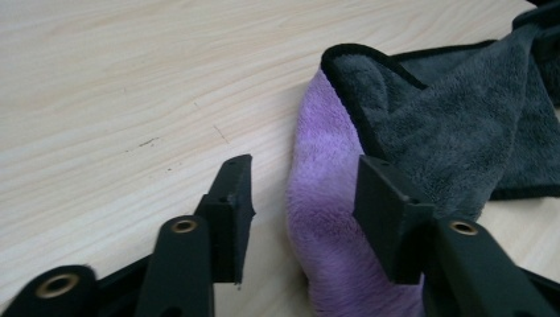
Need depth of the spot at pixel (103, 172) from the camera.
a. 3.0 inches
b. 32.3 inches
c. 6.7 inches
d. 14.7 inches
-> c. 6.7 inches
How far is the spot at pixel (464, 12) from the spot at pixel (293, 89)?
a. 12.0 inches
b. 6.4 inches
-> a. 12.0 inches
closer to camera: the spot at pixel (293, 89) or the spot at pixel (251, 147)?
a. the spot at pixel (293, 89)
b. the spot at pixel (251, 147)
-> b. the spot at pixel (251, 147)
Please tell me the depth of the spot at pixel (464, 12) as seen from the camera.
a. 6.5 inches
b. 9.9 inches
c. 4.3 inches
d. 14.9 inches
-> d. 14.9 inches
Let me know the depth of the spot at pixel (79, 164).
a. 6.7 inches
b. 3.9 inches
-> a. 6.7 inches
How far does the camera sit from the spot at pixel (238, 237)?
a. 1.8 inches
b. 3.1 inches
-> b. 3.1 inches
From this vantage point, how far off is the spot at pixel (391, 126)?
a. 7.9 inches
b. 5.1 inches
-> a. 7.9 inches
